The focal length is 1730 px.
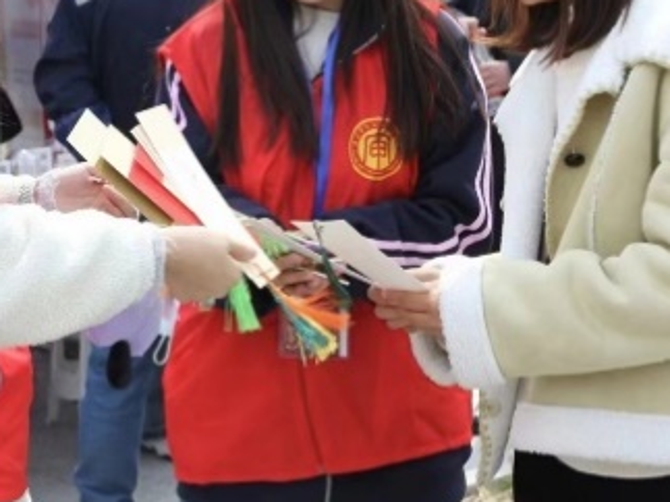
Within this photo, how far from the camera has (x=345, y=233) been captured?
2.24 m

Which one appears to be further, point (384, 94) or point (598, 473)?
point (384, 94)

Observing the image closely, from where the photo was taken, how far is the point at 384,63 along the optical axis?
8.79 ft

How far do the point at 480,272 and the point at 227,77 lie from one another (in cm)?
65

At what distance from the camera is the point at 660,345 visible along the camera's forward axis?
2091 mm

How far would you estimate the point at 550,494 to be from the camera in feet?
7.70

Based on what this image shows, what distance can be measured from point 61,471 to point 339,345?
3243 mm

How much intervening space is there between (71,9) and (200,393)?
109 inches

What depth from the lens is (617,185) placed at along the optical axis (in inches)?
84.5

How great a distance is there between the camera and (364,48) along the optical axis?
268 cm

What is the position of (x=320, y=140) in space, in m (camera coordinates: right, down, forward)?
(-0.02, -0.17, 2.65)

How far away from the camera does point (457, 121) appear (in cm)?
272

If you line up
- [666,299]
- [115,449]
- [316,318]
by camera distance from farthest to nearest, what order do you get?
[115,449]
[316,318]
[666,299]

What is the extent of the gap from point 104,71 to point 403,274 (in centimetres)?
310

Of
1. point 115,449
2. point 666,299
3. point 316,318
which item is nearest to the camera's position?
point 666,299

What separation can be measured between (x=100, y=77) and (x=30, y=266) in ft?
11.2

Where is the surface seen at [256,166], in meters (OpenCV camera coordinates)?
(-0.12, -0.13, 2.65)

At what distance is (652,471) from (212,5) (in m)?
1.09

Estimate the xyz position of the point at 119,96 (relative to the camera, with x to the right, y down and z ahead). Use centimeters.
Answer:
(-65, -47, 522)

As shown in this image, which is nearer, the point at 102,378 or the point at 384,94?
the point at 384,94

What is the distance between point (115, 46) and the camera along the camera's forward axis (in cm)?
516

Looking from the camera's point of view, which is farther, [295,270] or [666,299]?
[295,270]

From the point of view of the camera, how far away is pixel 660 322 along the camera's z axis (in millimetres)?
2062
